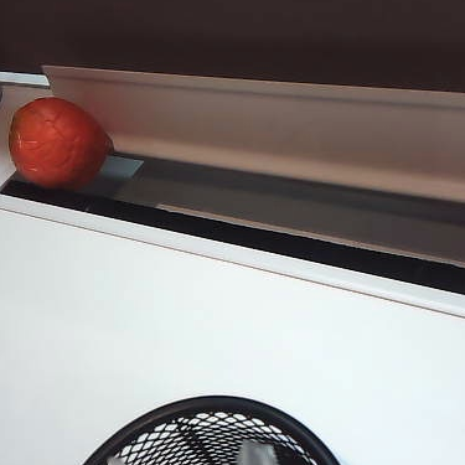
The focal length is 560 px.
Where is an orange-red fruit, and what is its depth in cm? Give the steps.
Location: (57, 141)
Edges: (9, 142), (110, 142)
Size in pixels = 110 − 9 = 101 px
Actual size ≈ 7.7 cm
Distance = focal length × actual size / size in pixels = 560 × 7.7 / 101 = 42.7 cm
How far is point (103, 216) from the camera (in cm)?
42.8
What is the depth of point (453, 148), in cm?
35.1
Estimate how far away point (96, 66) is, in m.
0.50
